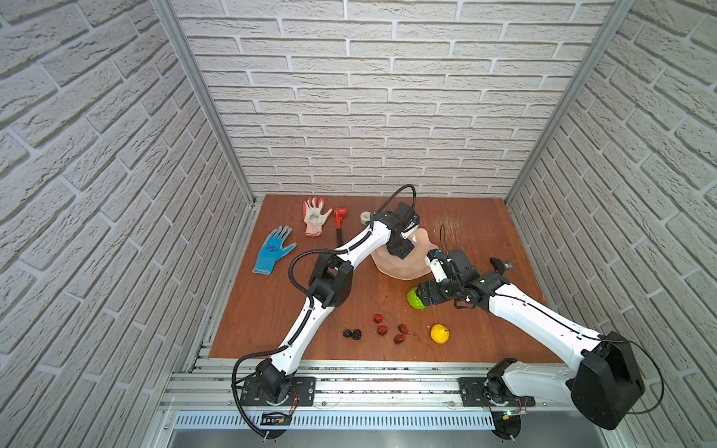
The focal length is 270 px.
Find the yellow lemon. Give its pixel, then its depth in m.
(440, 334), 0.818 m
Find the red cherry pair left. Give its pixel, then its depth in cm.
(378, 318), 87.1 cm
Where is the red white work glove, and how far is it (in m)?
(314, 216), 1.161 m
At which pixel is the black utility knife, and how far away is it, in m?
(499, 266), 1.015 m
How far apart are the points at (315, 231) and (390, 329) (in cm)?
48.7
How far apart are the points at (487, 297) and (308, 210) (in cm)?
83.7
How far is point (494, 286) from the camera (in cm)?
58.4
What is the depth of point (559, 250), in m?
0.955
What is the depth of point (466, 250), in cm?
108.7
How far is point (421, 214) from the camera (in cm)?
119.6
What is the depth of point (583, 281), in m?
0.851
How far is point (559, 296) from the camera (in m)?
0.957
